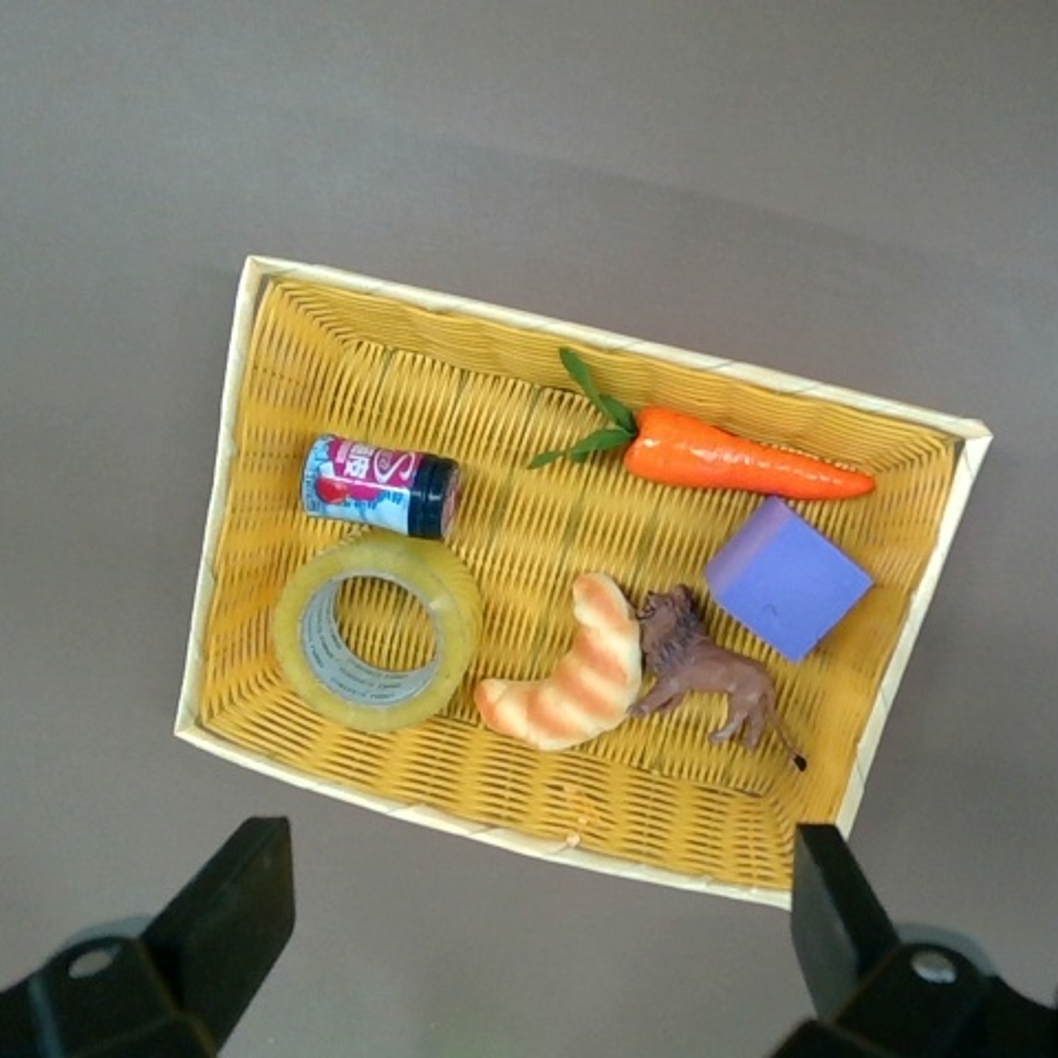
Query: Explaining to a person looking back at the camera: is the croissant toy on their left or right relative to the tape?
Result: left
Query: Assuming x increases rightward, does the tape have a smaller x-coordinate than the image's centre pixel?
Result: yes
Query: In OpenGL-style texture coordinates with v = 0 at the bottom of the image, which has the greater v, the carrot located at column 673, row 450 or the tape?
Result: the carrot
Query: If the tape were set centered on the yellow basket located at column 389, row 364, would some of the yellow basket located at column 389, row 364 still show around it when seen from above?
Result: yes
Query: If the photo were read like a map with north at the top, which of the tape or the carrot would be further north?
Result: the carrot
